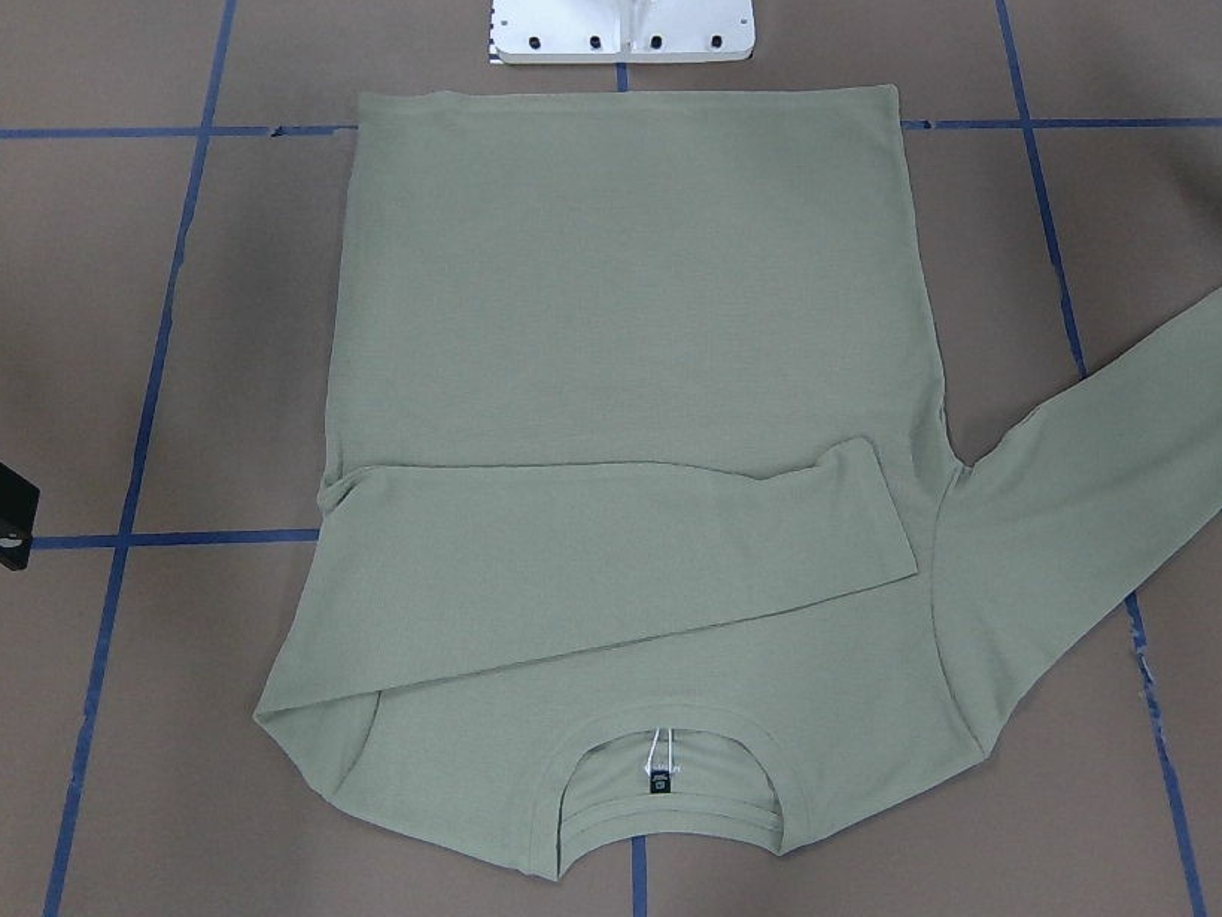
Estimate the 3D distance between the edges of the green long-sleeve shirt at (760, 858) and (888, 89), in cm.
70.5
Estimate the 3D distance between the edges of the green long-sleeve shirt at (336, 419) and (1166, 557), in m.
0.694
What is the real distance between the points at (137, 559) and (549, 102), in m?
0.545
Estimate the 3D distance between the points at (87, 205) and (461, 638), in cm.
53.9
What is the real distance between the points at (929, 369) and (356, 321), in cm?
49.9
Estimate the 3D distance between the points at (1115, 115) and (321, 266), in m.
0.782
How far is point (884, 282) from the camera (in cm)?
93.5
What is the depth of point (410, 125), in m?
0.980
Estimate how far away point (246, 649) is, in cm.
78.1
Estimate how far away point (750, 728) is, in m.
0.769
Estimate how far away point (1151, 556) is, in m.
0.839
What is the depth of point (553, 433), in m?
0.865
